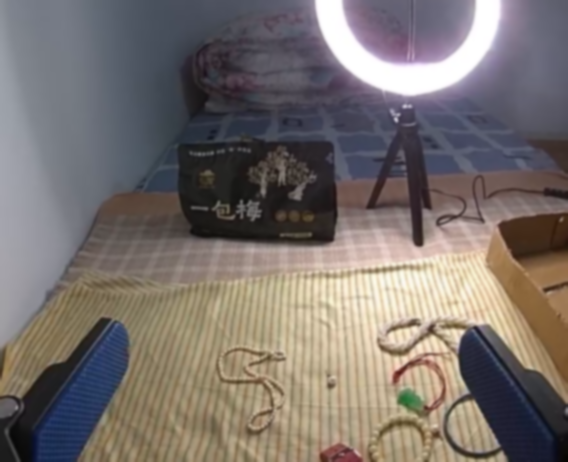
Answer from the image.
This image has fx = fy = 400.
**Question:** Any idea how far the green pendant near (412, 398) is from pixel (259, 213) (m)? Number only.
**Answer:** 0.344

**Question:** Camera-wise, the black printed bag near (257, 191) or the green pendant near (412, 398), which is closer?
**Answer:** green pendant

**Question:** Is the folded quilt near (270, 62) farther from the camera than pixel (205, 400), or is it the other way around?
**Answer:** folded quilt near (270, 62)

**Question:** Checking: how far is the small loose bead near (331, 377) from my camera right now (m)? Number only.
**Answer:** 0.385

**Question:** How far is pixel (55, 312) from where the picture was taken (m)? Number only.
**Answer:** 0.467

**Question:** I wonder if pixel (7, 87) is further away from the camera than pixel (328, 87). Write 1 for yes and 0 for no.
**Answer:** 0

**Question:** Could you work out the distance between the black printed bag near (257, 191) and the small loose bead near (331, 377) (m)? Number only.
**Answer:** 0.297

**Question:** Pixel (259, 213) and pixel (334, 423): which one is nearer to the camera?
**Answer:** pixel (334, 423)

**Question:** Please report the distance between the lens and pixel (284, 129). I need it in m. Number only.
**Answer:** 1.097

